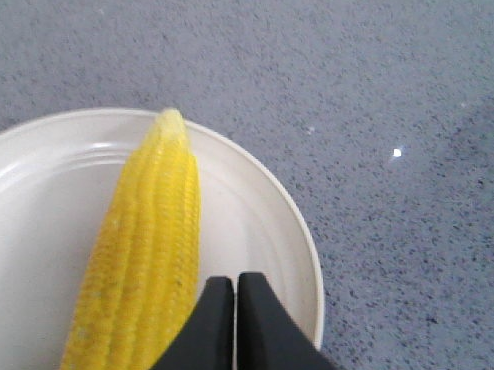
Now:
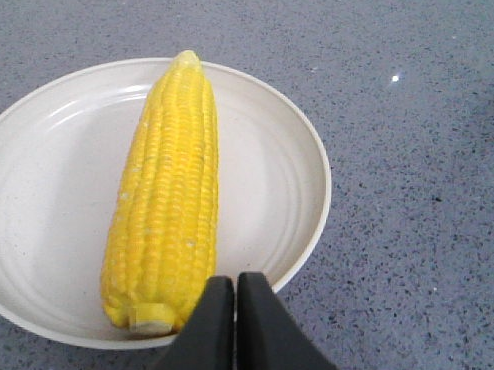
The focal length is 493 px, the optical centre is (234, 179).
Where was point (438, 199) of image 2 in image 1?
[433, 320]
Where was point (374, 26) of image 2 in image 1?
[380, 80]
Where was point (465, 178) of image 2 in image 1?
[463, 294]
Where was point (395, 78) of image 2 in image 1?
[397, 152]
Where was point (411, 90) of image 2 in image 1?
[413, 171]
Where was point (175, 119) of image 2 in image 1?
[151, 217]
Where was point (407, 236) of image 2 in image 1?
[397, 368]
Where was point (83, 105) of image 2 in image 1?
[41, 160]
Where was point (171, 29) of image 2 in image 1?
[154, 55]
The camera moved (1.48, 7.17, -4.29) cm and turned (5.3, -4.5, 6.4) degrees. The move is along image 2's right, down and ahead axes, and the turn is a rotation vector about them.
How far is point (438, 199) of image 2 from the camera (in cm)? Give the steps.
Same point in image 1: (433, 320)
Lens distortion: small
With the camera's turn undone = (433, 320) rotated by (-5.3, 4.5, -6.4) degrees = (505, 350)
Shift in y = 350 − 199 = 151 px
Pixels from centre = 350 − 179 = 171 px
Depth = (focal length × move down − pixels from centre × move ahead) ÷ shift = (493 × 7.17 − 171 × (-4.29)) ÷ 151 = (3534.81 − (-733.59)) ÷ 151 = 4268.4 ÷ 151 = 28.3 cm
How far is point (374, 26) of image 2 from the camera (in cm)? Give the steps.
Same point in image 1: (380, 80)
Lens distortion: small
With the camera's turn undone = (380, 80) rotated by (-5.3, 4.5, -6.4) degrees = (411, 107)
Shift in y = 107 − 26 = 81 px
Pixels from centre = 107 − 179 = -72 px
Depth = (focal length × move down − pixels from centre × move ahead) ÷ shift = (493 × 7.17 − (-72) × (-4.29)) ÷ 81 = (3534.81 − 308.88) ÷ 81 = 3225.93 ÷ 81 = 39.8 cm
